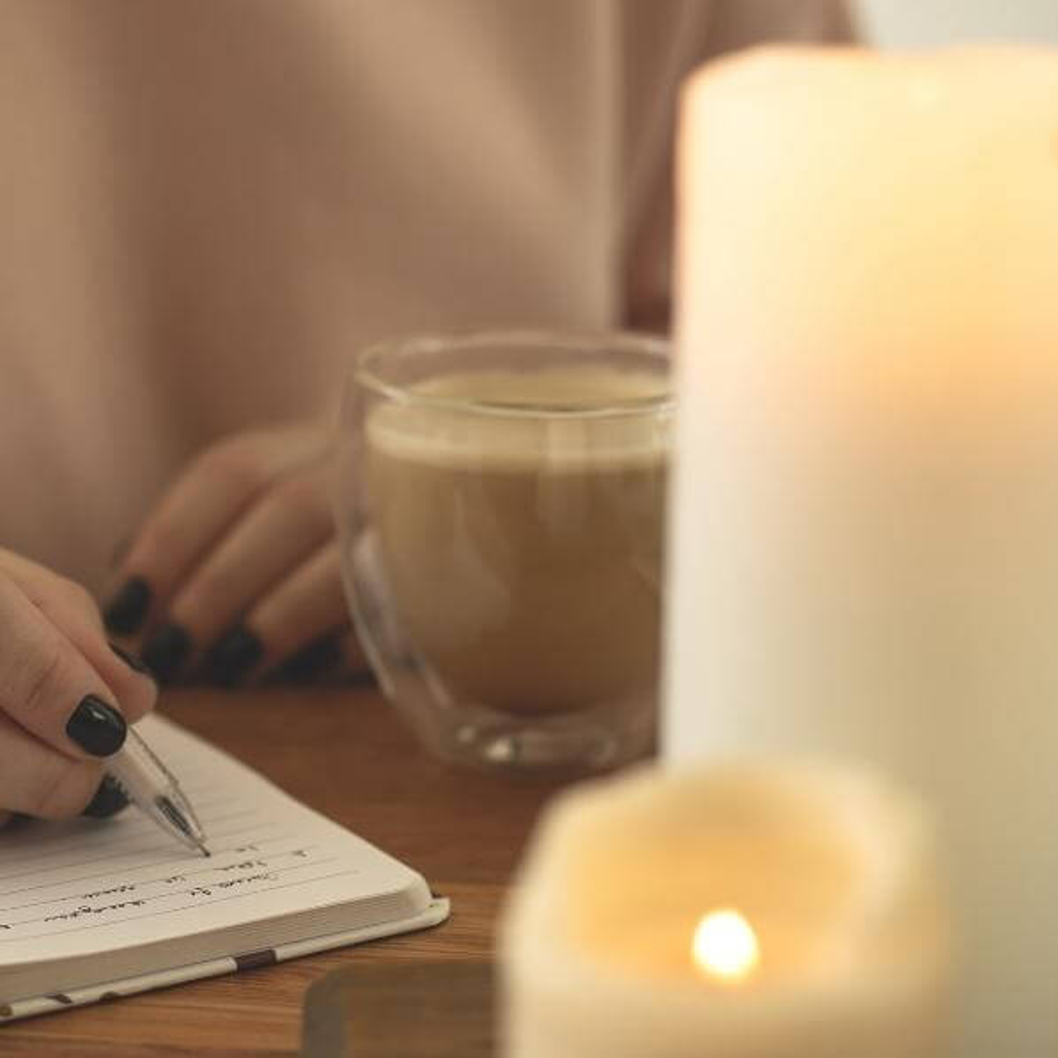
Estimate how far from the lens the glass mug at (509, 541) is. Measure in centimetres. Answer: 55.1 centimetres
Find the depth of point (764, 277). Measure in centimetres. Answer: 37.8 centimetres
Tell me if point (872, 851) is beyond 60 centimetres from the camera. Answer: No
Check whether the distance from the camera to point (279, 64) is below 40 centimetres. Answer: No
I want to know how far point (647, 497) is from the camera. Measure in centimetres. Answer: 54.6 centimetres
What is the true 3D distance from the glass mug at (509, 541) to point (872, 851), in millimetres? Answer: 204 millimetres
